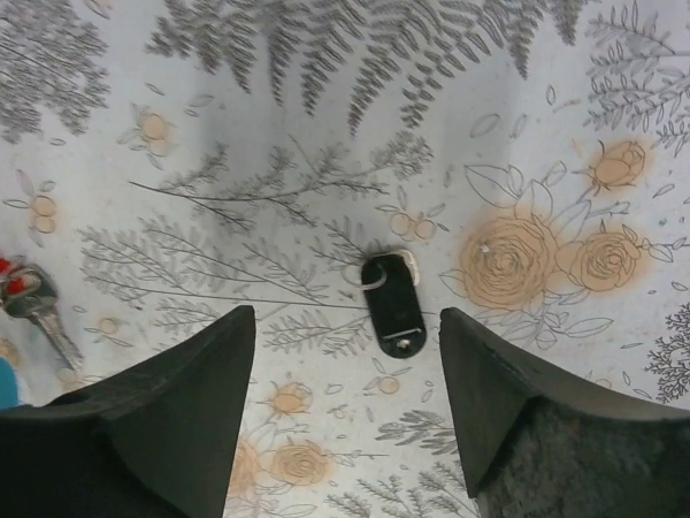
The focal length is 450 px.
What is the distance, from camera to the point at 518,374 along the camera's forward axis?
8.8 centimetres

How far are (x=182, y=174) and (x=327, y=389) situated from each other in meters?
0.114

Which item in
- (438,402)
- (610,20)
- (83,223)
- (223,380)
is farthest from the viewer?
(438,402)

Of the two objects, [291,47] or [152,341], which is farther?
[152,341]

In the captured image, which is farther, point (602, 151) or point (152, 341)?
point (152, 341)

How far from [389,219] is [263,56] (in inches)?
3.05

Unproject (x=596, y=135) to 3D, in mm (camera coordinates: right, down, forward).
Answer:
(96, -47, 170)

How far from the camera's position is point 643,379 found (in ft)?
0.661

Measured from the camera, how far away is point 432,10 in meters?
0.159

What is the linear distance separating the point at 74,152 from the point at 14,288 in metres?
0.068

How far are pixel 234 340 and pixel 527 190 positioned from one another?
0.126 meters

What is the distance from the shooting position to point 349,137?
0.174 m

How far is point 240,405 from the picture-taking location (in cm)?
13.3

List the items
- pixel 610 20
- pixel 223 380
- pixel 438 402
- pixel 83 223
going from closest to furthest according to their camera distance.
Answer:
pixel 223 380, pixel 610 20, pixel 83 223, pixel 438 402

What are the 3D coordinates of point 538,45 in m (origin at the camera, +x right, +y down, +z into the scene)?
(0.070, -0.077, 0.161)

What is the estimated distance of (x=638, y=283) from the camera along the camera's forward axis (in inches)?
7.38

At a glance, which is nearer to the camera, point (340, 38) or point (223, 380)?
point (223, 380)

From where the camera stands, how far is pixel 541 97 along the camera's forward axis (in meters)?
0.166

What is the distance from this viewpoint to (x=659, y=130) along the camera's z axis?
0.168 m

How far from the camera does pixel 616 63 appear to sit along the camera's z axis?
162mm

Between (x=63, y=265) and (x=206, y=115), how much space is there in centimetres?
9.3

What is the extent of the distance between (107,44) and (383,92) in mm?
104

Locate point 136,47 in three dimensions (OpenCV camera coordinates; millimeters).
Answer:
(-78, -79, 167)
